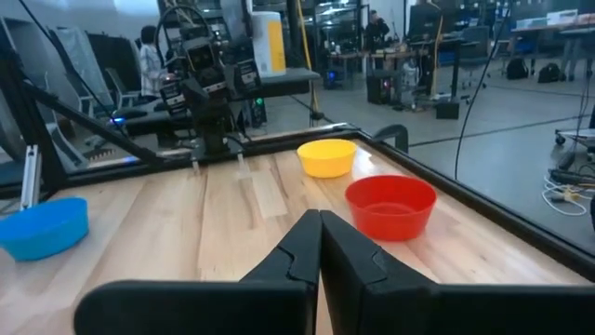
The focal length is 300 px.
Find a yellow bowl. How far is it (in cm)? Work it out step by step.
Location: (327, 162)
Edges: (300, 158), (353, 158)
Size in pixels = 353 - 300 = 53 px
True size ≈ 10.2 cm
Depth = focal length · true size / size in pixels = 300 · 10.2 / 53 = 57.7 cm
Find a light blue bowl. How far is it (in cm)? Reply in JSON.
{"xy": [42, 241], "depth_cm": 42.1}
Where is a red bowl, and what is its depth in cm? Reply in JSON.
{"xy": [391, 200], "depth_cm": 45.4}
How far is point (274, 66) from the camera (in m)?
1.09
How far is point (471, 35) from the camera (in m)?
4.09
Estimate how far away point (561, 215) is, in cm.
181.1
